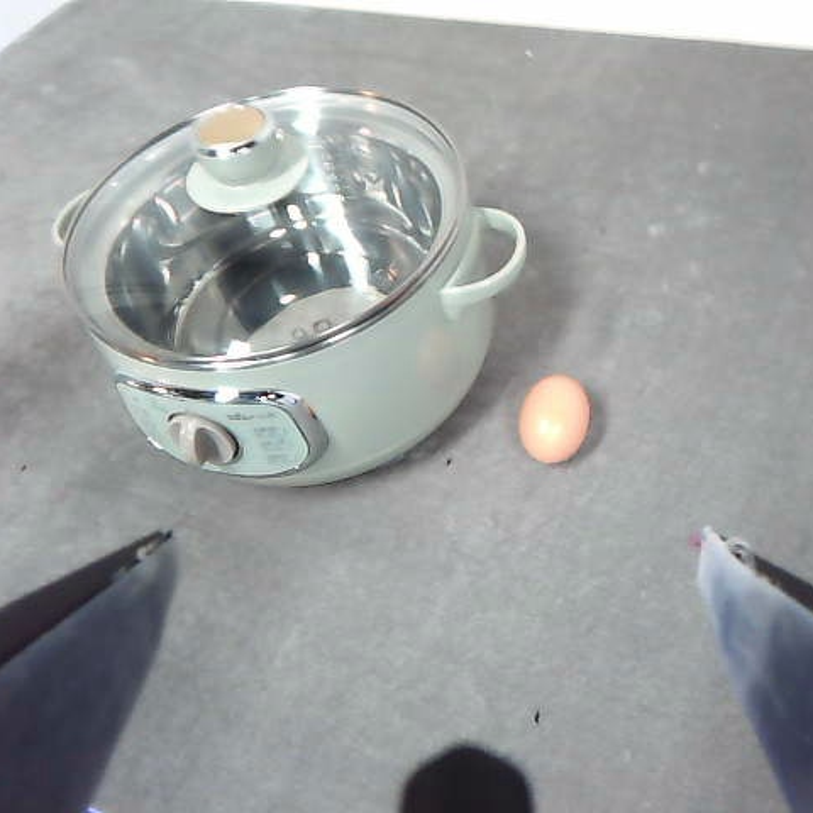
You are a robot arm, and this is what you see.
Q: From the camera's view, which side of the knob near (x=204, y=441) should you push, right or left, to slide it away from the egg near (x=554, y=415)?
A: right
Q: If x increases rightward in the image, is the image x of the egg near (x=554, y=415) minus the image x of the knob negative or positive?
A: positive
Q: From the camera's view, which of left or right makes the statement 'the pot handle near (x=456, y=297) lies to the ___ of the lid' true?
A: right
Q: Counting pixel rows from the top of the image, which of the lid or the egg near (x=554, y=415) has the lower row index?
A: the lid
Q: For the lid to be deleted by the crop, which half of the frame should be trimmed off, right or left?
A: left
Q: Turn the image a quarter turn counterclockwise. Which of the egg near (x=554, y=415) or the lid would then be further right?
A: the egg
